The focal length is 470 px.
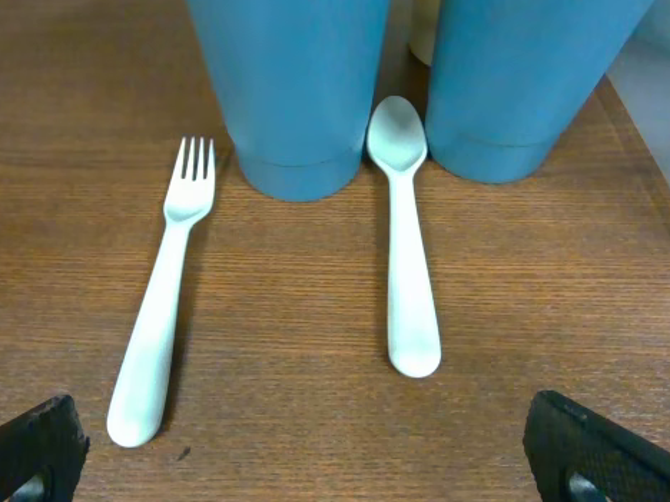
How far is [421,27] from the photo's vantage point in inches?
12.02

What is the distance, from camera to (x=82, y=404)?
19.2 cm

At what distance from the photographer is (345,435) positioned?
187mm

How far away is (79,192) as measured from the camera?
0.828ft

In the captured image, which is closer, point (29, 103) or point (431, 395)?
point (431, 395)

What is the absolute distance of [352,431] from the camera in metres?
0.188

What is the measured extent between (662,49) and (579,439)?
27.0cm

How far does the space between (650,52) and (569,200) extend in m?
0.110

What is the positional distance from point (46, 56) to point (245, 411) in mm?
294

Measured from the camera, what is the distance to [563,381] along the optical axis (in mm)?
200

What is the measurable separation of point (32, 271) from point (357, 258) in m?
0.164

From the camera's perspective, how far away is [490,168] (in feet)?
0.811

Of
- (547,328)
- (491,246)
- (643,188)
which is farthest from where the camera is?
(643,188)

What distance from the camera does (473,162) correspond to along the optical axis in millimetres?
247

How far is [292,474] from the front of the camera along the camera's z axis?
0.179m

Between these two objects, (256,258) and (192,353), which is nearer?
(192,353)

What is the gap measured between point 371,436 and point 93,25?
0.347 metres

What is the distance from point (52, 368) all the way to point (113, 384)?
0.030 metres

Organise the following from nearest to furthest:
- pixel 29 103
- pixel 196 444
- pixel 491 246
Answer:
1. pixel 196 444
2. pixel 491 246
3. pixel 29 103

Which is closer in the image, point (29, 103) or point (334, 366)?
point (334, 366)

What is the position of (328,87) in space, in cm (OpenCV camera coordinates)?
(-0.3, -6.7, 19.0)

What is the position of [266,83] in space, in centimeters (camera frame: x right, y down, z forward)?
(-2.7, -6.6, 18.2)

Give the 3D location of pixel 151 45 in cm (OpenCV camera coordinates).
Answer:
(-13.1, -14.7, 32.4)
